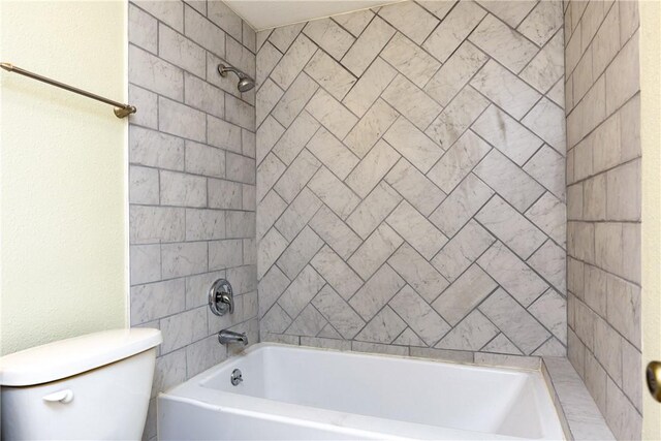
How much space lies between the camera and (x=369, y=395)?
6.59 feet

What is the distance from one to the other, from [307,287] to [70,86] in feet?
4.76

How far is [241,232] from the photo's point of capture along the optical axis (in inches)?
85.0

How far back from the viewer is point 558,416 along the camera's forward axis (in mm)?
1357

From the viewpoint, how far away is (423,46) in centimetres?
199

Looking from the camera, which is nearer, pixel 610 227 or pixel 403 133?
pixel 610 227

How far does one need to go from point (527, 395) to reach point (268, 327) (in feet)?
4.50

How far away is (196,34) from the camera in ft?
5.99

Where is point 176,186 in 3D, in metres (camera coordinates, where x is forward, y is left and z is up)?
(1.69, 0.67, 0.15)

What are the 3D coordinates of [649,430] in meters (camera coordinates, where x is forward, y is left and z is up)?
(0.82, -0.67, -0.44)

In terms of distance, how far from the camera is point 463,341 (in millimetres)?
1937

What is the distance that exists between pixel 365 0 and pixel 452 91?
2.17 ft

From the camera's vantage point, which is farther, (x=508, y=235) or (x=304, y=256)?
(x=304, y=256)

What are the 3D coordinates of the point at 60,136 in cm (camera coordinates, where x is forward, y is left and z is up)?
(123, 85, 26)

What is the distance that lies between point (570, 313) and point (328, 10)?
193 centimetres

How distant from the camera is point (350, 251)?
2.13 m

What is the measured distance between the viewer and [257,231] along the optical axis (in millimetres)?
2316

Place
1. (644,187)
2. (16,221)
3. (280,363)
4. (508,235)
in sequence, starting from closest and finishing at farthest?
(644,187) → (16,221) → (508,235) → (280,363)

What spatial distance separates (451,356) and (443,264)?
46cm

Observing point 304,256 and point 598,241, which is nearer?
point 598,241

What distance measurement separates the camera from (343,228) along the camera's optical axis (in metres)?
2.15

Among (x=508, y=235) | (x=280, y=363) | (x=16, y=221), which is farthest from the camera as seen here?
(x=280, y=363)

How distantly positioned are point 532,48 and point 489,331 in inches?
53.5
